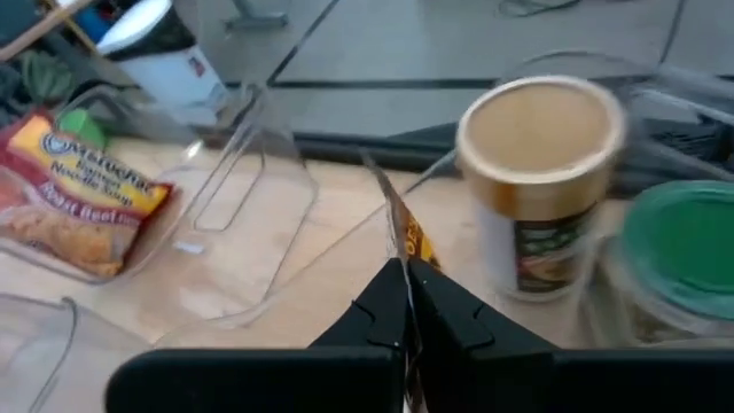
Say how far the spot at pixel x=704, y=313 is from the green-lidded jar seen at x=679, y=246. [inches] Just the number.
0.7
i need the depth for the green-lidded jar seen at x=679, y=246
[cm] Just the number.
10.3
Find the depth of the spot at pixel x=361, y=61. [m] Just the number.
2.040
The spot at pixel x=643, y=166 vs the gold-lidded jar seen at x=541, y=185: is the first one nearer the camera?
no
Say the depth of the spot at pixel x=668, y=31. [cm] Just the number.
143.1
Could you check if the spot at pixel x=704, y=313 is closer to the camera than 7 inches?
yes
